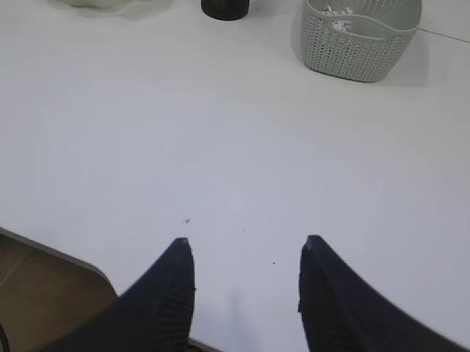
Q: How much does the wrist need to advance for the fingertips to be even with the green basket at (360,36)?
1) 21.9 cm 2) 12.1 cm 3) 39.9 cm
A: 3
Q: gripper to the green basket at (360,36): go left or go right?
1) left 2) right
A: 2
